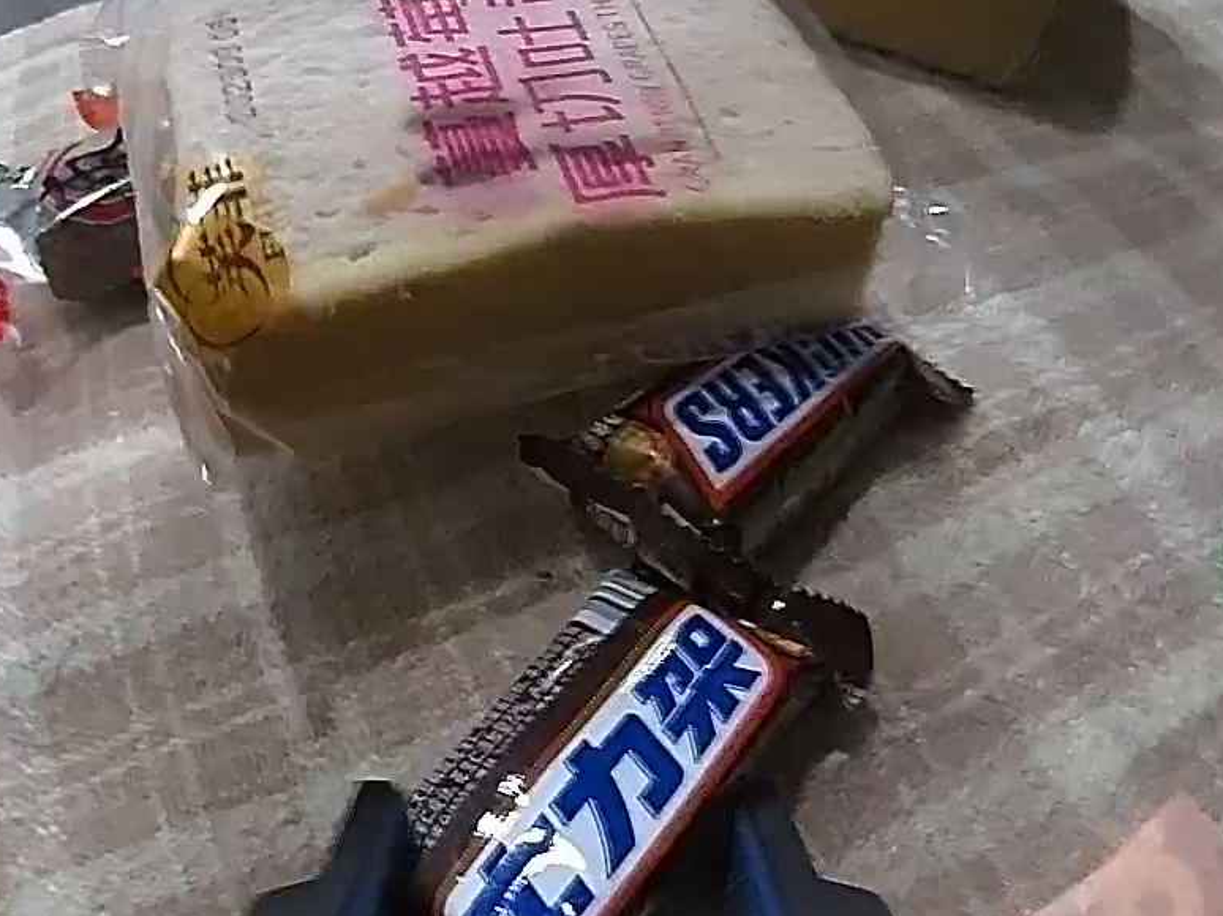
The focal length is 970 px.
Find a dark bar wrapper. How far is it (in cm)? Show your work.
Position in the image: (738, 444)
Edges: (720, 360), (786, 522)
Apparent size = √((786 − 720)² + (522 − 360)²) = 175 px
Actual size ≈ 2.6 cm
Depth = focal length × actual size ÷ apparent size = 970 × 2.6 ÷ 175 = 14.4 cm
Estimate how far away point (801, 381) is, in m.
0.140
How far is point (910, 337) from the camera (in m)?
0.173
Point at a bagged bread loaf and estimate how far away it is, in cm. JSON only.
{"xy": [457, 160], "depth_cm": 11.5}
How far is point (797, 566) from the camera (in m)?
0.145
